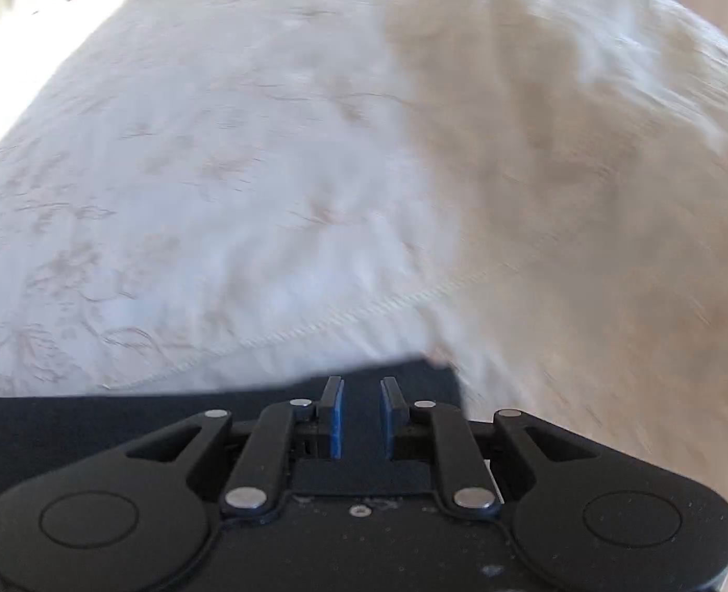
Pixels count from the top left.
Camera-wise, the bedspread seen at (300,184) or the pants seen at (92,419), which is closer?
The pants
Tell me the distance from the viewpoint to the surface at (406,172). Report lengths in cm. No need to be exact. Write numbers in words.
Twenty-seven centimetres
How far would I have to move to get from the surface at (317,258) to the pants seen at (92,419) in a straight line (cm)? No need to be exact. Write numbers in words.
Seventeen centimetres
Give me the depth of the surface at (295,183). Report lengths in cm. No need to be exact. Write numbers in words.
Twenty-seven centimetres
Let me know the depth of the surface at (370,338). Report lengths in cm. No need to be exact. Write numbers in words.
Twenty-one centimetres
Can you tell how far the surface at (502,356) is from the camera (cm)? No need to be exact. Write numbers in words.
Twenty centimetres
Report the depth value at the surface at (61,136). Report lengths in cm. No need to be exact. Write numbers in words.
Thirty-five centimetres
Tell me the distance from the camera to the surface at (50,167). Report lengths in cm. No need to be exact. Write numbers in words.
Thirty-two centimetres
